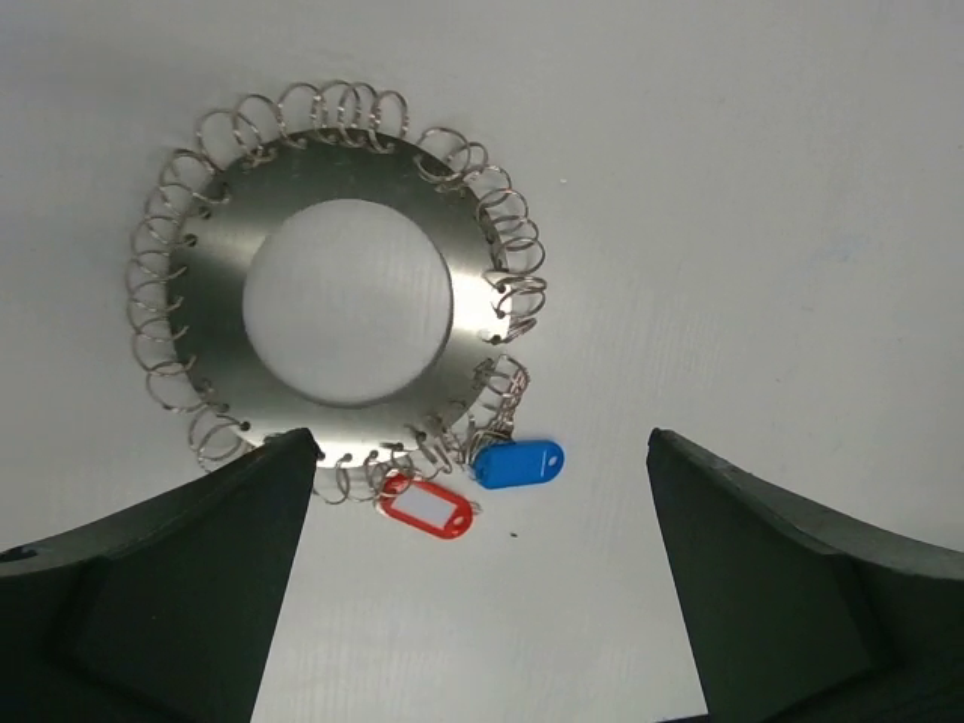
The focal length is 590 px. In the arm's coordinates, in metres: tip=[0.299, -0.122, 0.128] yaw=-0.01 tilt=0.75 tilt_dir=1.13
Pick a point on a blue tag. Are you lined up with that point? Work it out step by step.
Blue tag: at (514, 463)
Where the gripper would land, going straight down: (384, 356)
Error right in the image ≈ 0.059 m
Error up in the image ≈ -0.055 m
Image right, in the arm's axes = (cos(yaw), sin(yaw)) = (cos(-0.01), sin(-0.01)) = (1.000, -0.010)
Image up, in the arm's axes = (-sin(yaw), cos(yaw)) = (0.010, 1.000)
Move = error right · image right + error up · image up = 0.059 · (1.000, -0.010) + (-0.055) · (0.010, 1.000) = (0.058, -0.056) m
Target = tip + move = (0.299, -0.122) + (0.058, -0.056) = (0.357, -0.178) m
Length of the move = √(0.058² + (-0.056)²) = 0.081 m
Lined up (within 0.02 m)? 0.081 ≥ 0.02, so no
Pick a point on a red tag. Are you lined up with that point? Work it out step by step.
Red tag: at (427, 505)
Where the gripper would land, going straight down: (384, 356)
Error right in the image ≈ 0.017 m
Error up in the image ≈ -0.073 m
Image right, in the arm's axes = (cos(yaw), sin(yaw)) = (cos(-0.01), sin(-0.01)) = (1.000, -0.010)
Image up, in the arm's axes = (-sin(yaw), cos(yaw)) = (0.010, 1.000)
Move = error right · image right + error up · image up = 0.017 · (1.000, -0.010) + (-0.073) · (0.010, 1.000) = (0.016, -0.073) m
Target = tip + move = (0.299, -0.122) + (0.016, -0.073) = (0.315, -0.195) m
Length of the move = √(0.016² + (-0.073)²) = 0.075 m
Lined up (within 0.02 m)? 0.075 ≥ 0.02, so no
